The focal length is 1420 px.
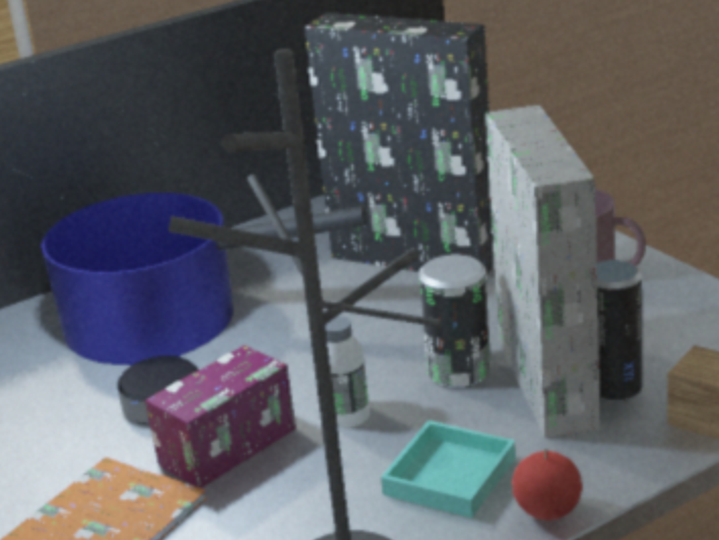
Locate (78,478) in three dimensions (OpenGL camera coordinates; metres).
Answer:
(-0.266, -0.197, -1.344)

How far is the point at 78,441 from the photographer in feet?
4.649

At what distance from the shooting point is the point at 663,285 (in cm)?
158.6

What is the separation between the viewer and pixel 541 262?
125.9 cm

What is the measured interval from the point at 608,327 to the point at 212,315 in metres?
0.452

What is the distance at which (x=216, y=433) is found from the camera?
1320mm

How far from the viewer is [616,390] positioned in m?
1.377

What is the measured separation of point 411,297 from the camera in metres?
1.615

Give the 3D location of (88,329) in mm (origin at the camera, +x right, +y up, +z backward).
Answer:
(-292, -65, -1532)

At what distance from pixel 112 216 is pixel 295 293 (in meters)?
0.233

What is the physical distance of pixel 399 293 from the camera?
1626 mm

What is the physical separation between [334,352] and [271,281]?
33.8 centimetres

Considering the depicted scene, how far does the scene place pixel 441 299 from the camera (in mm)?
1389

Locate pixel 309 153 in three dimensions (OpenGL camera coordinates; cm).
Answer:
(-6.5, 15.3, -185.1)

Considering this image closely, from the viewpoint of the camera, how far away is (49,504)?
4.301 feet
